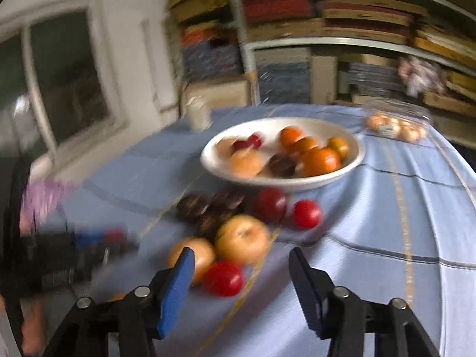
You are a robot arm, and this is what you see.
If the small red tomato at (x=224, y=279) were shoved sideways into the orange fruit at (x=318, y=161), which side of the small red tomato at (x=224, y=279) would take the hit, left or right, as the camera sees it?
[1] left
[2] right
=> [2]
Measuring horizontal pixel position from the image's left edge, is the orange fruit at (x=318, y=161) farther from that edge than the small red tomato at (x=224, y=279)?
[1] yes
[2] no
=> [1]
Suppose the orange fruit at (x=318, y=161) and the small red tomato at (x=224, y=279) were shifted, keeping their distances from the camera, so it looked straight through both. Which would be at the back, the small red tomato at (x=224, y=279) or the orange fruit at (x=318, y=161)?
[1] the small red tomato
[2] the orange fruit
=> [2]
